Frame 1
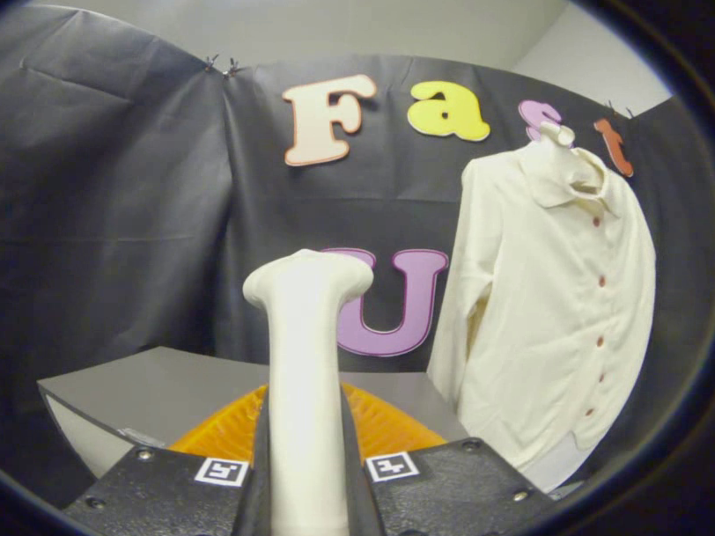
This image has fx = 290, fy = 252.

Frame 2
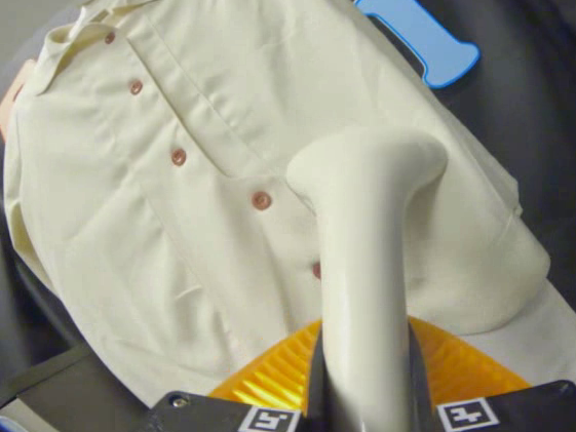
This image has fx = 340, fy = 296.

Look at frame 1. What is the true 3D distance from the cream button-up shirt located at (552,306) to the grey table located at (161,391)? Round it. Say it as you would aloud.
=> Fifty-three centimetres.
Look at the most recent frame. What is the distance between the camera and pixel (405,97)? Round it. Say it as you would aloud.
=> Twenty-one centimetres.
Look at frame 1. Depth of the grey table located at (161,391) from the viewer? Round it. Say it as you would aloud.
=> Twenty-nine centimetres.
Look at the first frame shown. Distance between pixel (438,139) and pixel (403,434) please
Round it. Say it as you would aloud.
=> Seventy-five centimetres.
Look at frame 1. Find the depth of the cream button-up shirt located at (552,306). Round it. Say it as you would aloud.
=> Thirty centimetres.
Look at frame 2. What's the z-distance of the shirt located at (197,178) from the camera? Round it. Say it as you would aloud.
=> Twenty-five centimetres.
